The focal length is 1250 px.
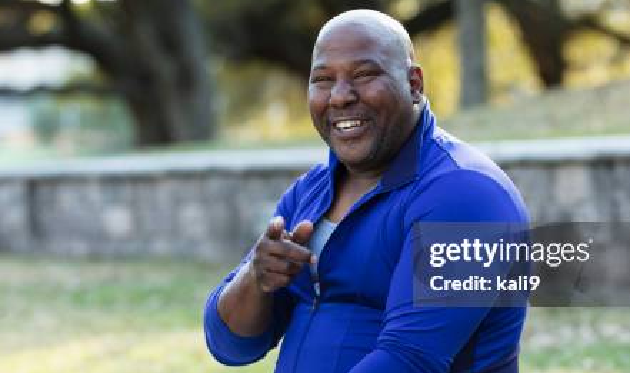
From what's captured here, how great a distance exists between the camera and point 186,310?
9.29 meters

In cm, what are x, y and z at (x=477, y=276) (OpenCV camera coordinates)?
(36, 20, 275)

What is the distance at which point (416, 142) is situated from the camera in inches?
116

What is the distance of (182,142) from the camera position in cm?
2072

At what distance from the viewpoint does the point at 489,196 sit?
9.03 ft

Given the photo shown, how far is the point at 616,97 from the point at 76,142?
15.1 metres

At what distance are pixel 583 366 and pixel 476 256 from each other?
3945 mm

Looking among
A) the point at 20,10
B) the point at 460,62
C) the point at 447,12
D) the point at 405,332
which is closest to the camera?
the point at 405,332

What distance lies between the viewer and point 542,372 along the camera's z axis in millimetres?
6376

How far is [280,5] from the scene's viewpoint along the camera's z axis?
901 inches

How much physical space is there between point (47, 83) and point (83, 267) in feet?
31.2

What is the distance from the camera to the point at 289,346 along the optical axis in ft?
9.89

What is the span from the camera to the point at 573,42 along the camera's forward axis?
2722cm

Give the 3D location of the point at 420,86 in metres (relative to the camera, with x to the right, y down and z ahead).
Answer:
(0.25, -0.24, 2.99)

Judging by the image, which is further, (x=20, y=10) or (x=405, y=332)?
(x=20, y=10)

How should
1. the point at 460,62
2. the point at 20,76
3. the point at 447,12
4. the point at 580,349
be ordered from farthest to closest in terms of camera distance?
the point at 20,76 > the point at 447,12 > the point at 460,62 > the point at 580,349

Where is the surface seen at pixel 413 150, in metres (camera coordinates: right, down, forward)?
(0.23, -0.08, 2.92)

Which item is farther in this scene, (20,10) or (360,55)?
(20,10)

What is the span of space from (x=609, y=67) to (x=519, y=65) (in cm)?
497

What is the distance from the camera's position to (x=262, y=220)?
10.9m

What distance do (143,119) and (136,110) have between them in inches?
7.7

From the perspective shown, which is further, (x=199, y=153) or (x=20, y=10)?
(x=20, y=10)

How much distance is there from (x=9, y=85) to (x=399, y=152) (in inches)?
714
